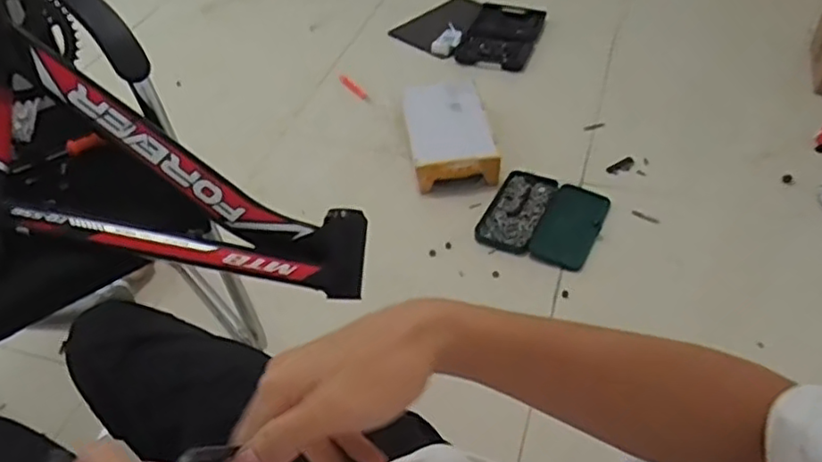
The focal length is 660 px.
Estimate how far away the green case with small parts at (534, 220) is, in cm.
145.5
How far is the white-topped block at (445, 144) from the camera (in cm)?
158.6
